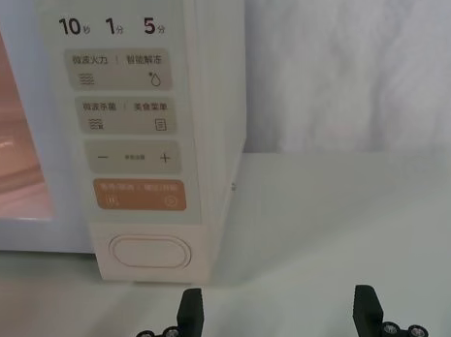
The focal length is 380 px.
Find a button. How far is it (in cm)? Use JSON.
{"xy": [151, 254], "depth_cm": 26.6}
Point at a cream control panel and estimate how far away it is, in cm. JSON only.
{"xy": [125, 120], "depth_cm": 22.1}
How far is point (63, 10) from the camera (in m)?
0.195
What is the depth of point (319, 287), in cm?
29.3
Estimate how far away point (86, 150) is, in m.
0.231
